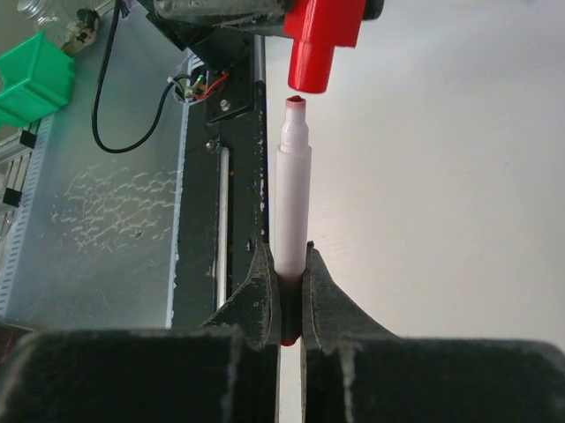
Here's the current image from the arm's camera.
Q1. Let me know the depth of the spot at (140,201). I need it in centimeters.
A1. That's 52.1 centimeters.

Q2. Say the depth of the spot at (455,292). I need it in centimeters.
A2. Looks like 29.3 centimeters.

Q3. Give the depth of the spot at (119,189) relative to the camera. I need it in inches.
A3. Depth: 21.9 inches.

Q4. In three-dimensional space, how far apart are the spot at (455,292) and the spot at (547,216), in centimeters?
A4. Close to 9.0 centimeters.

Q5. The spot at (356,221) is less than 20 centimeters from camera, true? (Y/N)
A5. N

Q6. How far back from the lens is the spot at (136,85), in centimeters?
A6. Roughly 63.0 centimeters from the viewpoint.

